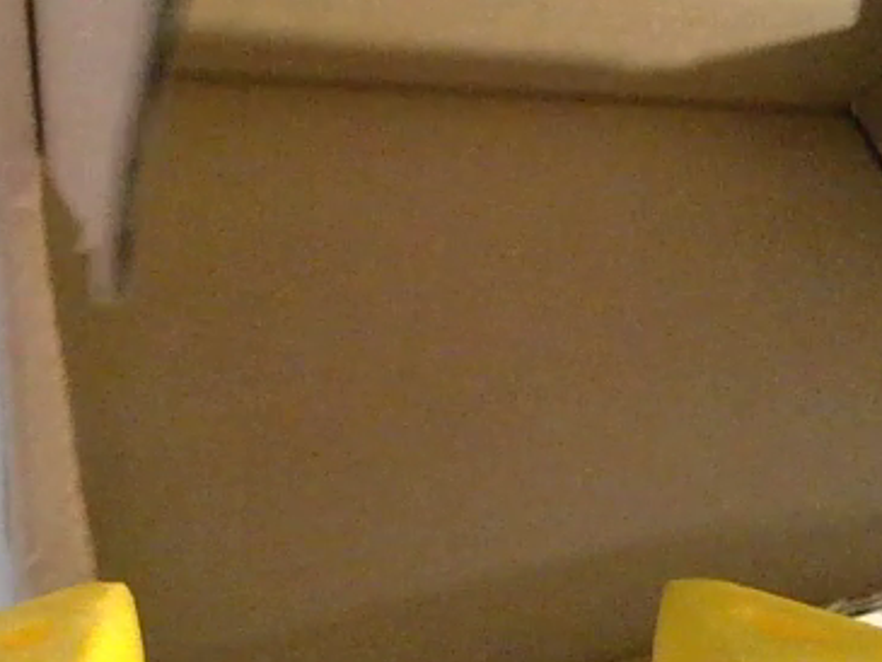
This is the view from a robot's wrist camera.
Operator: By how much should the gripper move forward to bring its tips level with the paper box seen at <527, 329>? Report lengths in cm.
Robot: 13 cm
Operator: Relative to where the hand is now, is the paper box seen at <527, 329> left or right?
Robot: right
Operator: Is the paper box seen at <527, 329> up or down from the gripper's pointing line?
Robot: down
